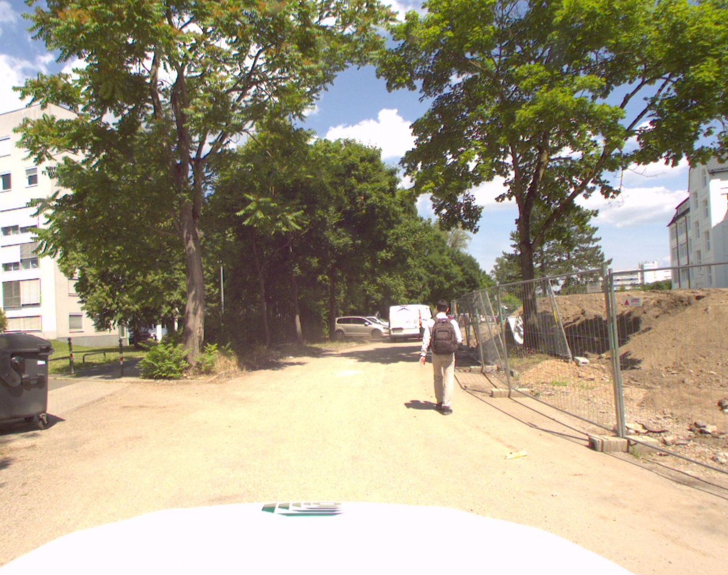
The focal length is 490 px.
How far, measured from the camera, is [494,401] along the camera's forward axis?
28.8 feet

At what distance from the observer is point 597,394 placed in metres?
9.13

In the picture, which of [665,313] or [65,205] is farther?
[665,313]

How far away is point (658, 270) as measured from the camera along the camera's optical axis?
17.0 ft

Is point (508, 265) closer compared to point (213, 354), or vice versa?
point (213, 354)

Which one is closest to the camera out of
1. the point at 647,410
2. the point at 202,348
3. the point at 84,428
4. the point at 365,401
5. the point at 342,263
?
the point at 84,428

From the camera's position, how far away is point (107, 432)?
6.34 m

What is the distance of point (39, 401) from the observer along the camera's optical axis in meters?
6.47

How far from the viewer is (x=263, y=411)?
811 centimetres

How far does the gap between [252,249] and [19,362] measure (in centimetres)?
1529

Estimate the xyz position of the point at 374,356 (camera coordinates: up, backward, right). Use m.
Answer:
(-2.51, -18.19, 0.19)

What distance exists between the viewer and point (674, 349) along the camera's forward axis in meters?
12.9

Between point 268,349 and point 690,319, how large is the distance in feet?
41.6

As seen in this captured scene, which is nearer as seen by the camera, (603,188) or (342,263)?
(603,188)

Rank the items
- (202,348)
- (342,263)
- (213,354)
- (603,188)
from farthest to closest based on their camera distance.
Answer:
1. (342,263)
2. (603,188)
3. (202,348)
4. (213,354)

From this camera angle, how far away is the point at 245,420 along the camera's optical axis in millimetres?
7281

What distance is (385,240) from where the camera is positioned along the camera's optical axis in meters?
26.3

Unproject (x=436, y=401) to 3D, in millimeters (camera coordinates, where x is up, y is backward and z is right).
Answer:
(-1792, -7887, 1056)

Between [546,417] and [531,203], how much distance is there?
11.4 m

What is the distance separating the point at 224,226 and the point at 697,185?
73.6 metres

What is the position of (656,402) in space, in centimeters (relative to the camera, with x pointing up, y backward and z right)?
(-172, -797, 425)

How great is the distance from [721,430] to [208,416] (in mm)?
6733

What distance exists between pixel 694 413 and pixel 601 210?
428 inches
